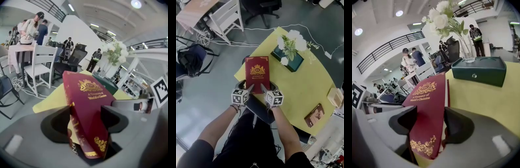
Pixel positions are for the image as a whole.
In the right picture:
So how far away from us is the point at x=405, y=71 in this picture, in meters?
2.380 meters.
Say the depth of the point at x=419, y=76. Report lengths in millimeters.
814 millimeters.
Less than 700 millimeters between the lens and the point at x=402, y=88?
Nope.
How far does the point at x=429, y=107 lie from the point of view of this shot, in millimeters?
106 millimeters.
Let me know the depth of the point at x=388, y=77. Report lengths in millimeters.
4433 millimeters.
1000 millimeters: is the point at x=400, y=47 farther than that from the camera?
Yep.
